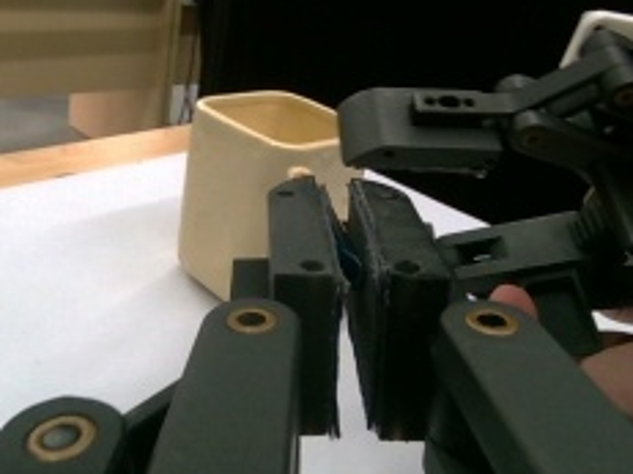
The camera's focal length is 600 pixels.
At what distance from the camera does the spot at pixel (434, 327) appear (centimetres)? 8.5 centimeters, roughly.
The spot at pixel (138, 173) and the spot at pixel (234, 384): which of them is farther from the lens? The spot at pixel (138, 173), by depth.
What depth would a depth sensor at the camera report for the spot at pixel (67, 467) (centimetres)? Approximately 5.4 centimeters.
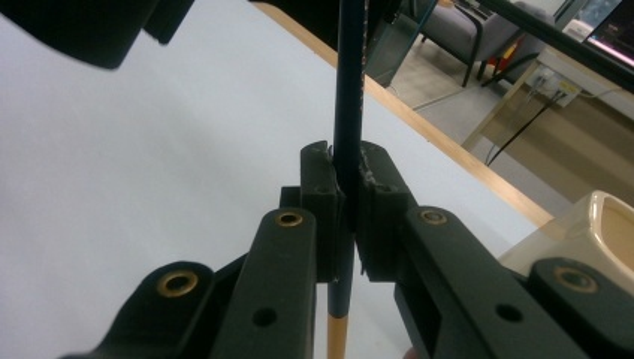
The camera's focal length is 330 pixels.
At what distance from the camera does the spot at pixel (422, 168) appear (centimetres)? 35.3 centimeters, roughly.
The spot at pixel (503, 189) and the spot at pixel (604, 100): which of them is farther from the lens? The spot at pixel (604, 100), by depth.
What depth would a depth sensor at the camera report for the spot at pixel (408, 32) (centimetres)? Approximately 180.7 centimeters.
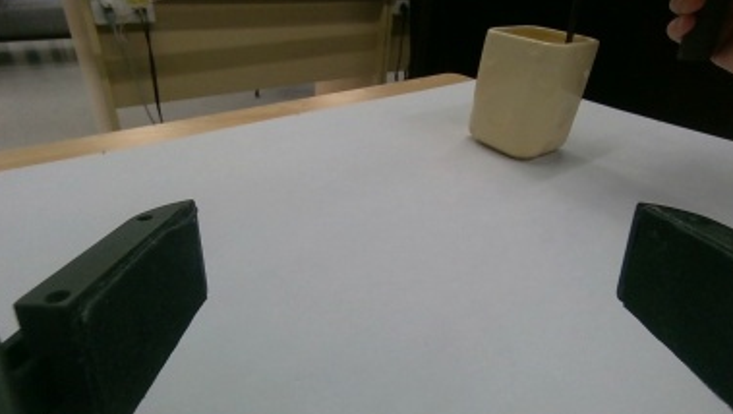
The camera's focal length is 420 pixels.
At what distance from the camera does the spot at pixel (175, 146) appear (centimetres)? 39.3 centimeters, roughly.
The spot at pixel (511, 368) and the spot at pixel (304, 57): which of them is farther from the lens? The spot at pixel (304, 57), by depth.
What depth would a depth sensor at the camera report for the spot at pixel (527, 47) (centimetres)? Approximately 36.7 centimeters.
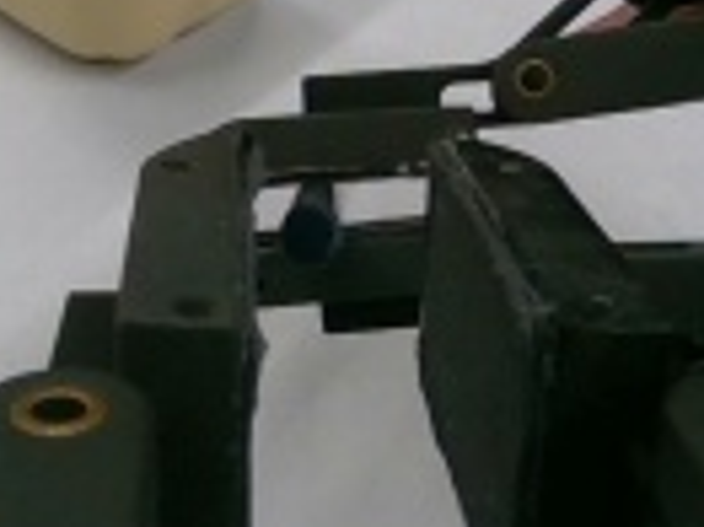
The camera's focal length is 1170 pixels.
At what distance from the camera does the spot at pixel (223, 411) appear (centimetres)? 7.9 centimeters, roughly.
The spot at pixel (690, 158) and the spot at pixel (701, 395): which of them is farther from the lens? The spot at pixel (690, 158), by depth.
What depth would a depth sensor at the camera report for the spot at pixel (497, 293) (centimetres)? Approximately 8.7 centimeters.
